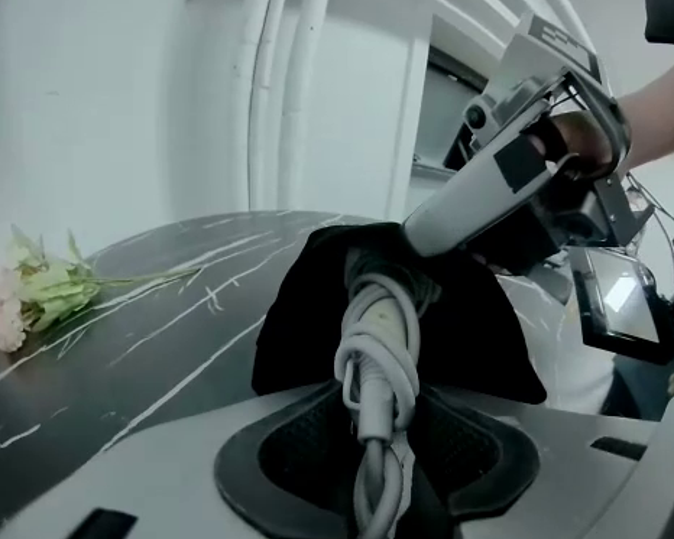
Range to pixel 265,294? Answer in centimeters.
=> It's roughly 23.2 centimetres from the lens.
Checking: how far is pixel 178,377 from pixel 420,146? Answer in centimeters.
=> Around 184.9 centimetres.
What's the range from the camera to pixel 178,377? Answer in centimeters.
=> It's about 13.1 centimetres away.
